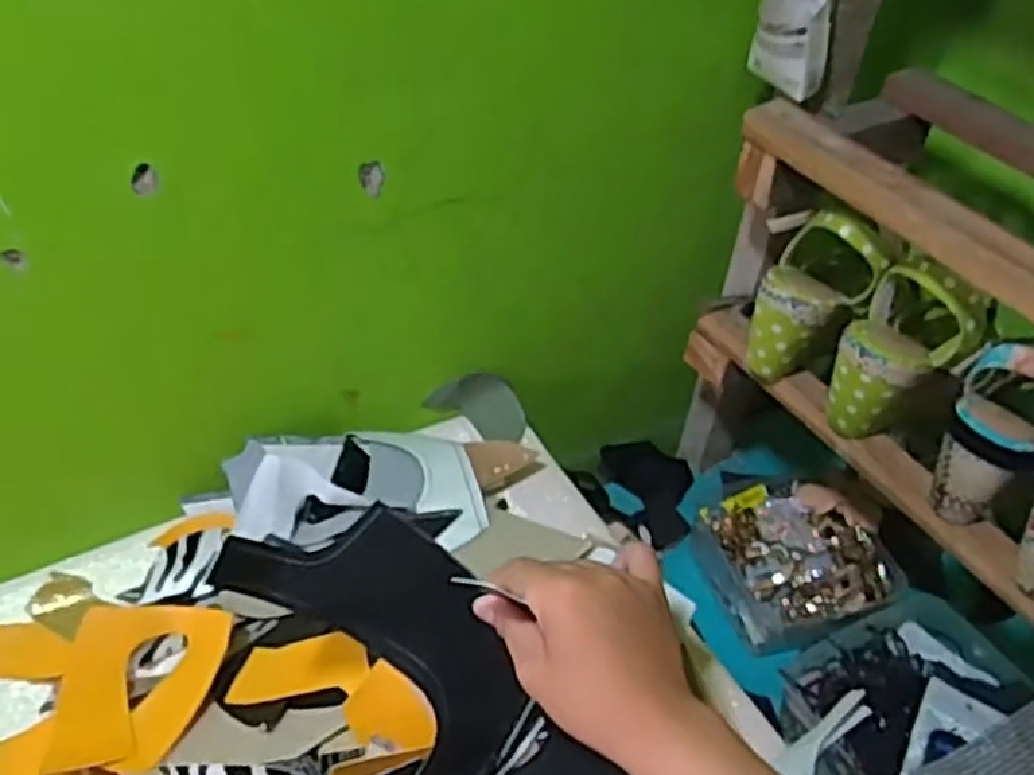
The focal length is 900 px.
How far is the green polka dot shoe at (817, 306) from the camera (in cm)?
71.8
